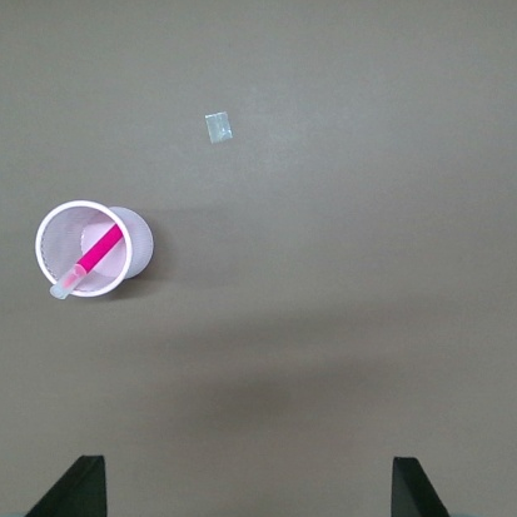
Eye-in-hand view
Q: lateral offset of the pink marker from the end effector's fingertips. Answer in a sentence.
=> The lateral shift required before the jaws line up with the pink marker is 19 cm left.
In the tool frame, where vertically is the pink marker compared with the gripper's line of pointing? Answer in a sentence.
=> Viewed through the wrist-mounted camera, the pink marker is displaced vertically from the gripper's boresight by 4 cm up.
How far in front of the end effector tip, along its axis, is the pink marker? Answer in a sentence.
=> The approach-axis offset between the TCP and the pink marker is 30 cm.
